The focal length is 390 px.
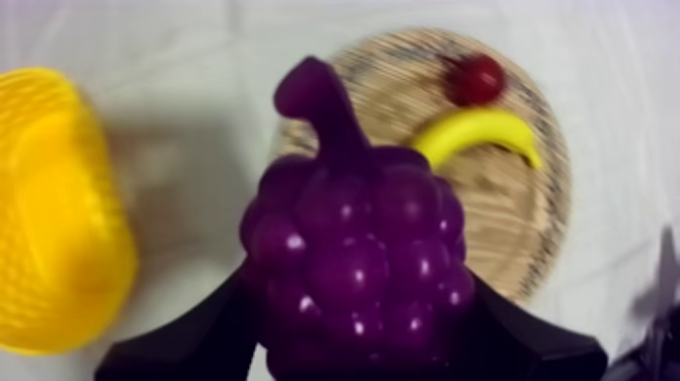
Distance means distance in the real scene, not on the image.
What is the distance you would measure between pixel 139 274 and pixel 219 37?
25.0 centimetres

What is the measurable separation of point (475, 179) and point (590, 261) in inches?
8.12

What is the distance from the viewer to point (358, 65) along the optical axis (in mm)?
361

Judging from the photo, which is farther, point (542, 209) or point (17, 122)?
point (542, 209)

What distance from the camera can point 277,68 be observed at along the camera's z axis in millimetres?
361

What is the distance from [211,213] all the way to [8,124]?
0.810 ft

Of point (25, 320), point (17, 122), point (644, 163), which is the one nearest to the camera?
point (25, 320)

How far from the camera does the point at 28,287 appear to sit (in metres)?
0.313

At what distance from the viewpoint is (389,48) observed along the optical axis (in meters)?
0.363

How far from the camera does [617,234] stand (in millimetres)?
423

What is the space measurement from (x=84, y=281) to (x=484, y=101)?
0.440 metres

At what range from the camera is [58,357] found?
344 mm

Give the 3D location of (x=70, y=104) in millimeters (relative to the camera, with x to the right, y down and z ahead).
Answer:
(-271, -89, 318)

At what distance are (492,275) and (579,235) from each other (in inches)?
5.27

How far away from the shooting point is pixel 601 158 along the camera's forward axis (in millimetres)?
414

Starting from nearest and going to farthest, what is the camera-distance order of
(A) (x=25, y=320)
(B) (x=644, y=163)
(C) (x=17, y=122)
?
(A) (x=25, y=320)
(C) (x=17, y=122)
(B) (x=644, y=163)

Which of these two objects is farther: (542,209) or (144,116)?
(542,209)

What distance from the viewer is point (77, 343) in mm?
251

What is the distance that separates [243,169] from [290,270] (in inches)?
11.12

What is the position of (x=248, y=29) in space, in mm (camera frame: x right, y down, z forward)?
(-90, -161, 355)

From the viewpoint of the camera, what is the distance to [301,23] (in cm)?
36.1

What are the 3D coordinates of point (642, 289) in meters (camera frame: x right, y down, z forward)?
(0.445, 0.141, 0.436)
